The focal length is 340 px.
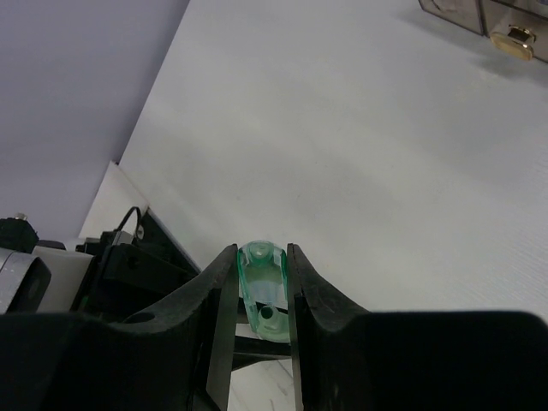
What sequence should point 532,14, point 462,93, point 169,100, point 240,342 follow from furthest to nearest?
point 169,100 > point 462,93 > point 532,14 > point 240,342

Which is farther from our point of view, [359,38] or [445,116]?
[359,38]

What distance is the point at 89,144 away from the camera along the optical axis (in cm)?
69.0

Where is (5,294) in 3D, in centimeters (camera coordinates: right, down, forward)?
(-11.5, 3.7, 14.3)

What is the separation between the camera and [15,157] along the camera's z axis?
0.616 m

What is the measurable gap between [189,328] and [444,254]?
0.326m

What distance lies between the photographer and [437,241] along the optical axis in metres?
0.339

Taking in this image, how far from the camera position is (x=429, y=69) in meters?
0.360

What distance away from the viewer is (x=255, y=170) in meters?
0.491

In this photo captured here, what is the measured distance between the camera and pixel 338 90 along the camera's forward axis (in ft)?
1.389

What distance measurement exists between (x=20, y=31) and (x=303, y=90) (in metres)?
0.456

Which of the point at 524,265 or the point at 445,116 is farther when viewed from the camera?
the point at 445,116

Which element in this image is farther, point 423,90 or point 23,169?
point 23,169

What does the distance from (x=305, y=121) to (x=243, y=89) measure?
0.133 metres

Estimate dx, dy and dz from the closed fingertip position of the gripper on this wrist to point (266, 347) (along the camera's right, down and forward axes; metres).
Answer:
(0.000, 0.068, 0.062)

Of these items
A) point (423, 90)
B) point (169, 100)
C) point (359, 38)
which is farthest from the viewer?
point (169, 100)

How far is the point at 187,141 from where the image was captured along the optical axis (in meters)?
0.588

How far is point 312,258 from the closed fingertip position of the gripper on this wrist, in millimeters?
280

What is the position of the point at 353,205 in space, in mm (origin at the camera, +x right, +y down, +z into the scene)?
(91, -4, 397)

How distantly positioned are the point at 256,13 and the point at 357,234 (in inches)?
14.92

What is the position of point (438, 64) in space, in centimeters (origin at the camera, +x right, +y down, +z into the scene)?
(17.3, -15.2, 35.5)

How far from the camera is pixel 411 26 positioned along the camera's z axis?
376 mm

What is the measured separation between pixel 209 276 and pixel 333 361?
0.063 m

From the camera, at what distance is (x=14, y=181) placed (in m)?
0.637

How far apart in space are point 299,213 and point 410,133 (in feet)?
0.536

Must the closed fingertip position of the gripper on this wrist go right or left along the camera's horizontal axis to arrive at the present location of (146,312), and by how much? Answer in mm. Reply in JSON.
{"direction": "left", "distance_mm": 25}

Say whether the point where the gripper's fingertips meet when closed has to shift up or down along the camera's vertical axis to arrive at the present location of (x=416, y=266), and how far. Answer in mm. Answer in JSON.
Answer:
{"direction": "down", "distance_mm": 41}
